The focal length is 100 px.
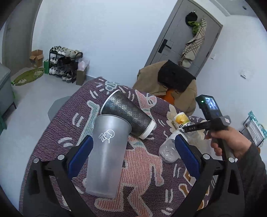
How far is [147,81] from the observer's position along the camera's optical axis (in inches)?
36.33

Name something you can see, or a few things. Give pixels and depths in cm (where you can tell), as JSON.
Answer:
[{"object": "black patterned paper cup", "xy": [126, 113], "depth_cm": 24.7}, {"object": "clear plastic bottle", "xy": [168, 148]}, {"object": "tan coat", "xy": [150, 79], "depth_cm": 90.5}, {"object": "frosted grey plastic cup", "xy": [107, 155], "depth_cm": 15.6}, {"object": "shoe rack", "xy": [65, 63], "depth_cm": 128.7}]

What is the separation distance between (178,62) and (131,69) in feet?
2.499

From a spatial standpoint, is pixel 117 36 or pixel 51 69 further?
pixel 51 69

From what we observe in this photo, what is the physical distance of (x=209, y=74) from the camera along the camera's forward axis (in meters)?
1.204

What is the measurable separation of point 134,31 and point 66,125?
1503mm

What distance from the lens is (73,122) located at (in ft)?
0.729

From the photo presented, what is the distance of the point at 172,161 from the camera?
24.0 cm

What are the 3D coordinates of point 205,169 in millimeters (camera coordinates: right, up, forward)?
(53, -46, 50)

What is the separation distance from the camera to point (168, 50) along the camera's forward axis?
131.3cm

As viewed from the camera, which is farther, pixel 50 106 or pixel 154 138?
pixel 50 106

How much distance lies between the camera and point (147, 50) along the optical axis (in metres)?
1.359

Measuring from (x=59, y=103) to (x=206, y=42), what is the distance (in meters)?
2.086

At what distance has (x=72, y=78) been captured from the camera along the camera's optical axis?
1.439 metres

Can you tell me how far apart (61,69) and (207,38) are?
2519 millimetres

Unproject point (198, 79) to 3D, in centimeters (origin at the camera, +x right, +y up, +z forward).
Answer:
(110.2, 46.6, 144.4)

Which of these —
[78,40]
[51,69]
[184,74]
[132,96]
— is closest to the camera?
[132,96]

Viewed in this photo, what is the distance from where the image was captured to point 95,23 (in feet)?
3.529
